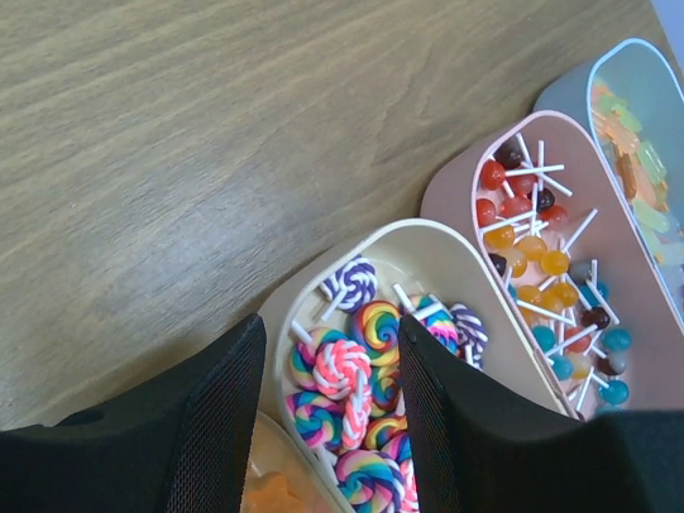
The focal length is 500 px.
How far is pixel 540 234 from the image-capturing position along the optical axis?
10.46 inches

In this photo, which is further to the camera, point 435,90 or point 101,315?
point 435,90

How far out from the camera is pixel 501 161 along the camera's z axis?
10.10 inches

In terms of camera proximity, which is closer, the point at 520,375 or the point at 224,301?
the point at 224,301

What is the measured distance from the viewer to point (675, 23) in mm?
400

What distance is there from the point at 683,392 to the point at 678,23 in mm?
310

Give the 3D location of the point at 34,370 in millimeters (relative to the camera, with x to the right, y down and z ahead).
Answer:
(-97, 36, 157)

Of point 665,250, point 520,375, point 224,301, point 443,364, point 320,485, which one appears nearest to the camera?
point 443,364

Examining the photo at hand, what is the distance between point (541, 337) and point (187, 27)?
21.6 cm

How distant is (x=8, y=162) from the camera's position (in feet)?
0.525

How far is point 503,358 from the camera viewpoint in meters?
0.218

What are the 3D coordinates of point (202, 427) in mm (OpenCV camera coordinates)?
(-25, 31, 90)

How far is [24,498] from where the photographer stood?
47 mm

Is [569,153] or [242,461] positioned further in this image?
[569,153]

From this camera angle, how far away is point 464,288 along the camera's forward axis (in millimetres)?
211

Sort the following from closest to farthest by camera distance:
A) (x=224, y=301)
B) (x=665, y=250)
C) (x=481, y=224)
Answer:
(x=224, y=301) < (x=481, y=224) < (x=665, y=250)

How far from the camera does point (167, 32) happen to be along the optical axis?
0.190 metres

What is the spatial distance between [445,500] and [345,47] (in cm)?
20.5

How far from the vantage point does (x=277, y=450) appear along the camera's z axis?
0.172 metres

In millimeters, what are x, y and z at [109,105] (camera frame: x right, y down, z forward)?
(-83, -54, 177)

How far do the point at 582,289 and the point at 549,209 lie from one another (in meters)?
0.052

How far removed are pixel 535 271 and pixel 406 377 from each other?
0.519 ft

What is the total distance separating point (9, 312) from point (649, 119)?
35.7cm
